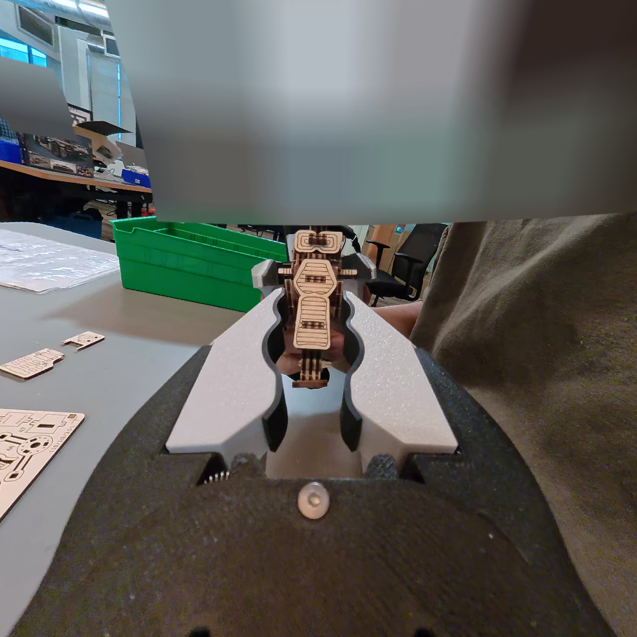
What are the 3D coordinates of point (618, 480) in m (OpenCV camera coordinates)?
(0.120, 0.065, 0.107)

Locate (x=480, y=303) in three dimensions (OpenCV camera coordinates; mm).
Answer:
(118, -11, 194)

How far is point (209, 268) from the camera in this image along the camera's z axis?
418 mm

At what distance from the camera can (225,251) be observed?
0.407m

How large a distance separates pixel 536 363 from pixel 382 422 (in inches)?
5.28

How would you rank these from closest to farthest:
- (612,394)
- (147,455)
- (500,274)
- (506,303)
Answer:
1. (147,455)
2. (612,394)
3. (506,303)
4. (500,274)

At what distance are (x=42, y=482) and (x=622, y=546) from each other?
0.288 metres

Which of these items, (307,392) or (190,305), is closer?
(307,392)

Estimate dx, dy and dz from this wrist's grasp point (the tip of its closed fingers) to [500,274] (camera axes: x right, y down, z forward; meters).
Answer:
(0.132, -0.018, 0.041)

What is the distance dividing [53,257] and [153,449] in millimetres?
595

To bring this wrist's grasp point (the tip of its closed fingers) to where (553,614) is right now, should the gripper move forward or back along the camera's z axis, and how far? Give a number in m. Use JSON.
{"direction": "back", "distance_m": 0.114}

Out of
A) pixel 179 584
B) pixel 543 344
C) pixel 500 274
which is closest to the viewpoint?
pixel 179 584

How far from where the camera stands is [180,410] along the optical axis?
71 mm

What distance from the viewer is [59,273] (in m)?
0.414

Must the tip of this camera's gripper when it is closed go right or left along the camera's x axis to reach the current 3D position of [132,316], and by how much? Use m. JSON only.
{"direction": "left", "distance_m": 0.249}

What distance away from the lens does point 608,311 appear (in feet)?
0.405

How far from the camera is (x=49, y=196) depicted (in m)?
1.944

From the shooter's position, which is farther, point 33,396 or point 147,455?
point 33,396

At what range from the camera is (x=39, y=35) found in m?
4.751

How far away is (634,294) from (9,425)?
0.370m

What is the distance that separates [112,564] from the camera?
0.139 ft

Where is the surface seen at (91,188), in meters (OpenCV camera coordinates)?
(-1.735, -0.995, 2.042)

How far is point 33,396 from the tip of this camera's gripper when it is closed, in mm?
247

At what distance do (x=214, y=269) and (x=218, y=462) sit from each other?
400 mm

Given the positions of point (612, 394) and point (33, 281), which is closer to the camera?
point (612, 394)

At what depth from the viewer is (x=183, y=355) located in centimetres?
31.0

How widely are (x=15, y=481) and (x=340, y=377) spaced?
0.940 ft
